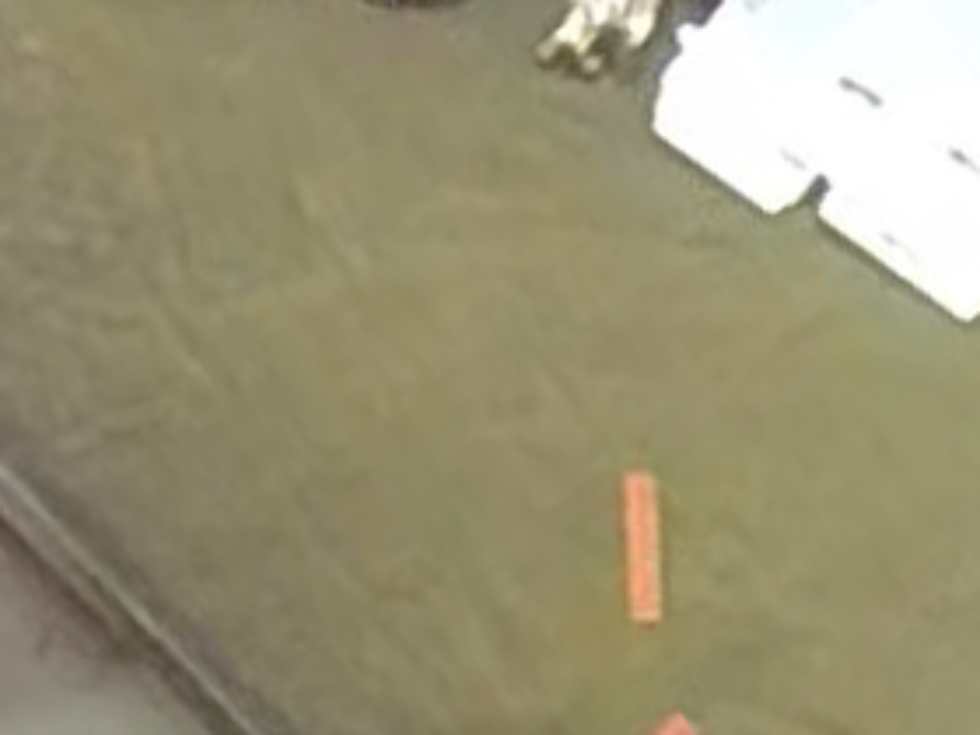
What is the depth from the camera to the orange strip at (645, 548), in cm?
32.5
